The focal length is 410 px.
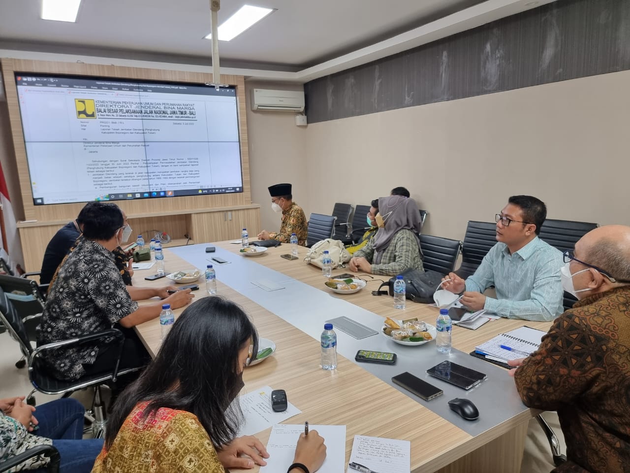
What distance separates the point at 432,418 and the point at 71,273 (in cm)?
175

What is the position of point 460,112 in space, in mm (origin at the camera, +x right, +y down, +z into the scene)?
(1448, -1233, 4023)

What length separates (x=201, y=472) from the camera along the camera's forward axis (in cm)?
84

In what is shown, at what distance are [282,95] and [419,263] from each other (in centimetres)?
401

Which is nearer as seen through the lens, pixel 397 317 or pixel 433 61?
pixel 397 317

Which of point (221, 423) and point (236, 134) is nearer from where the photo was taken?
point (221, 423)

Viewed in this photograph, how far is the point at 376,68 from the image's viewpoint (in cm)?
498

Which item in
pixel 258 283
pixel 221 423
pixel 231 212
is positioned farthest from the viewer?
pixel 231 212

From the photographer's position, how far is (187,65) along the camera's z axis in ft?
16.9

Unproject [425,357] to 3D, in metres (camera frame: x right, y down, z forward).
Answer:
(0.44, 0.48, 1.60)

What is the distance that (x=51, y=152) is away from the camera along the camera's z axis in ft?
14.9

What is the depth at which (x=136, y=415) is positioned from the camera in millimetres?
904

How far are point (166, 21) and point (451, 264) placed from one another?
346 centimetres

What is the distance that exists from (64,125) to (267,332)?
163 inches

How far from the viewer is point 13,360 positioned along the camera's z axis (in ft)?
10.9

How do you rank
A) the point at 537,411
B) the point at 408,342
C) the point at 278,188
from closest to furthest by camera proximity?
1. the point at 537,411
2. the point at 408,342
3. the point at 278,188

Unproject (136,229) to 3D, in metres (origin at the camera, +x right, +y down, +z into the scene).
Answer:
(-2.31, -0.09, 5.25)

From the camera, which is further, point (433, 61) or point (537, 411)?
point (433, 61)

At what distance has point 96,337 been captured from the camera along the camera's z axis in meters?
1.99

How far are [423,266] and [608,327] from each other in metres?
2.03

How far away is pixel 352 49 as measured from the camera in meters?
5.19

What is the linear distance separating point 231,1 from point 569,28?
107 inches

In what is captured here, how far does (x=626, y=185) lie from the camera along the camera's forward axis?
9.55 ft
